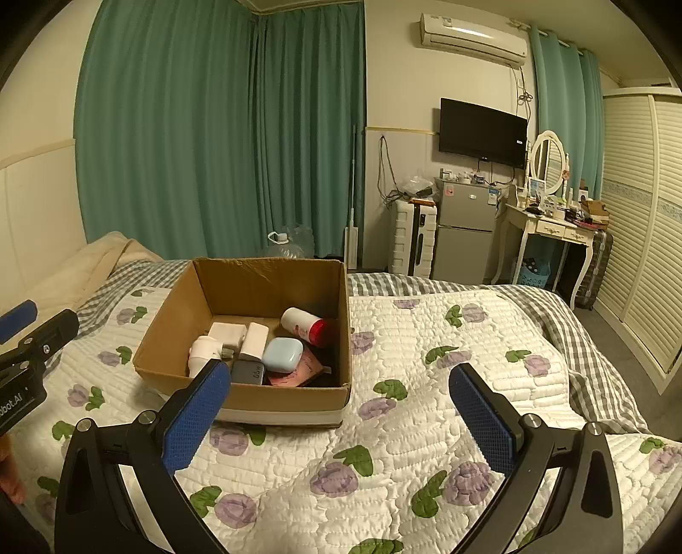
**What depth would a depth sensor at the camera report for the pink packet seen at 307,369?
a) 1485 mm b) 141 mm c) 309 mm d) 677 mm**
c

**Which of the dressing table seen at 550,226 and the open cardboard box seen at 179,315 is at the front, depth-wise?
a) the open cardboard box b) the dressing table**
a

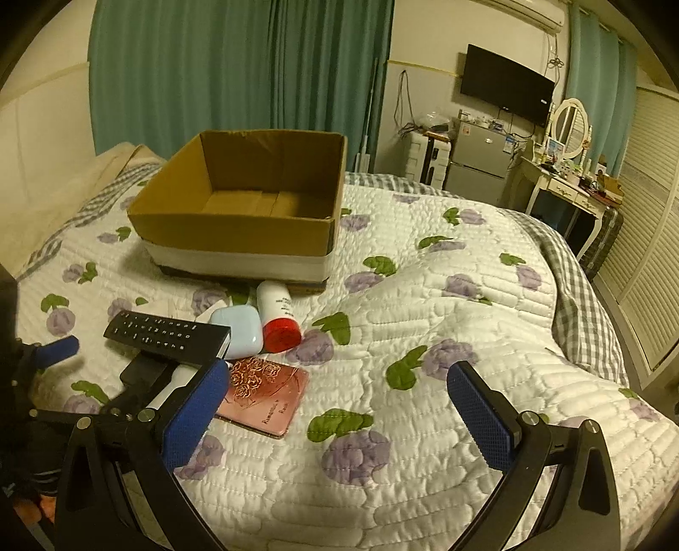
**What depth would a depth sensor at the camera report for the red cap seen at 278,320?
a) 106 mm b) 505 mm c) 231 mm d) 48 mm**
c

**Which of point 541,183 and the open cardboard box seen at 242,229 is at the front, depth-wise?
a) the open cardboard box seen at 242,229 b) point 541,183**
a

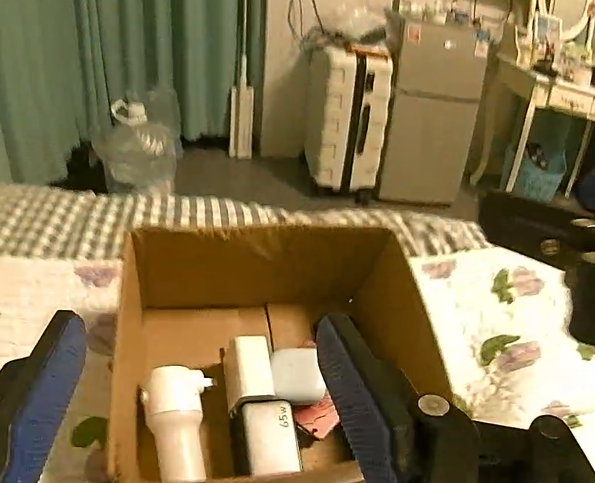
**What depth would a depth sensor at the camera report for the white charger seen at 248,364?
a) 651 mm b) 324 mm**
b

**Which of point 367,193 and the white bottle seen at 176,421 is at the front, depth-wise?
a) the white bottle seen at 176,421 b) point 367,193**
a

